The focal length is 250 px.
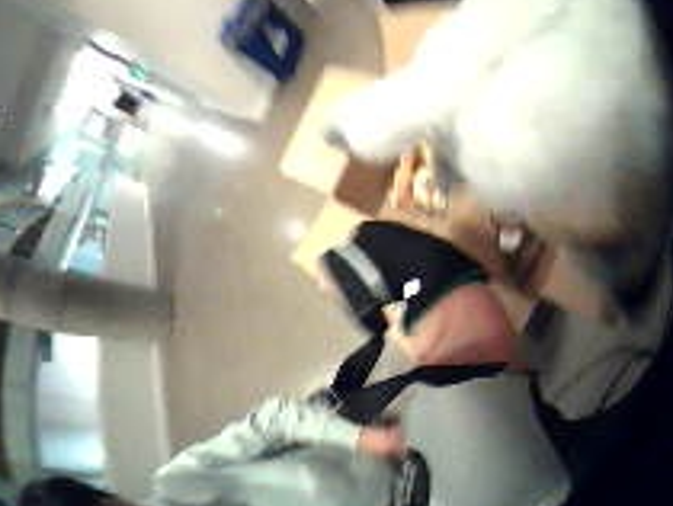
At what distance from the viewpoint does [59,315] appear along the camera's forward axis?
1.288m

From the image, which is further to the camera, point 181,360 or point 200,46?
point 181,360

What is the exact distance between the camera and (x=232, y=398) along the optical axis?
1702 millimetres

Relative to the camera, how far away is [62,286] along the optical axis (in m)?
1.351

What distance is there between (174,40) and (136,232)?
2.770 metres

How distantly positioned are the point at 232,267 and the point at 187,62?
184.8 centimetres

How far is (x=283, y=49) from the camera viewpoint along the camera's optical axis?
1.705m

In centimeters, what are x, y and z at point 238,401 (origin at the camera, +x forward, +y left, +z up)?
(166.4, 63.8, -115.3)

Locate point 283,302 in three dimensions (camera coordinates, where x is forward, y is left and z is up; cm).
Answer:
(162.5, 33.0, -33.3)

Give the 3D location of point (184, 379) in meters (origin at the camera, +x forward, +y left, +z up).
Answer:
(2.024, 1.341, -1.316)

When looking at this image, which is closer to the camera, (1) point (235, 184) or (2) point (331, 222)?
(2) point (331, 222)

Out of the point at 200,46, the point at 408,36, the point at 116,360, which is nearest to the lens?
the point at 408,36

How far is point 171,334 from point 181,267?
75.5 cm

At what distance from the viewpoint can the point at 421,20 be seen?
23.7cm

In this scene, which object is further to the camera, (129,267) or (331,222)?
(129,267)

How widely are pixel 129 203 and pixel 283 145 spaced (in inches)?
123.93

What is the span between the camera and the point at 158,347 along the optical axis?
230.4 cm

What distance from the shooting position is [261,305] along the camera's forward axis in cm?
171.7

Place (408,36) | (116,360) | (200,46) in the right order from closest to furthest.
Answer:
(408,36), (200,46), (116,360)

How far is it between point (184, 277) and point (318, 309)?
5.432 ft

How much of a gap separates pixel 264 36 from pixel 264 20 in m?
0.149

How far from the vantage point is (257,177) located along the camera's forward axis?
195.2 centimetres

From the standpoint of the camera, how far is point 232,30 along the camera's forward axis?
1.330m
